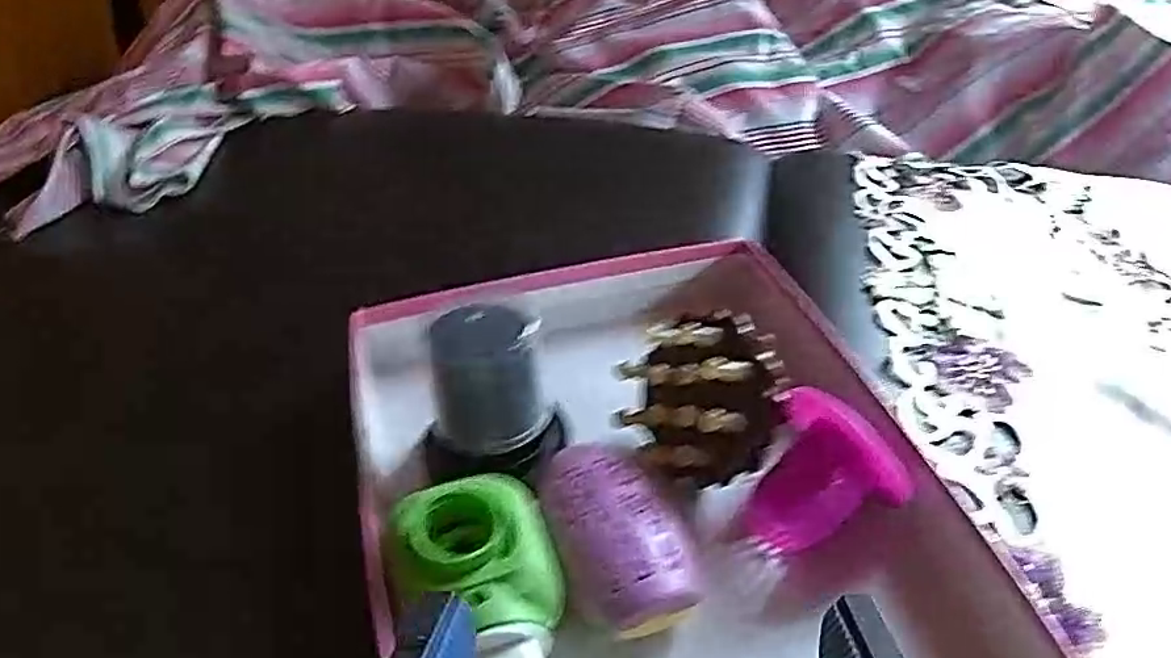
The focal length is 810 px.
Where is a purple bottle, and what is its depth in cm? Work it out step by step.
Pixel: (626, 556)
Endpoints: (559, 555), (685, 516)
Size in pixels = √((685 - 559)² + (555 - 516)²) = 132 px
True size ≈ 4.4 cm
Depth = focal length × true size / size in pixels = 810 × 4.4 / 132 = 27.0 cm
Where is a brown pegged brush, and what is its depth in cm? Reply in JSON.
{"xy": [705, 405], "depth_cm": 28.3}
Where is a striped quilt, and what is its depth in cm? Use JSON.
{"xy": [652, 30], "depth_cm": 69.8}
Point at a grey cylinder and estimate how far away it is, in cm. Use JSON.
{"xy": [488, 378], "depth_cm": 27.1}
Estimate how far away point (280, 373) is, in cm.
36.0
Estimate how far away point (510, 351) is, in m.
0.27
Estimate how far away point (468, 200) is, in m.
0.48
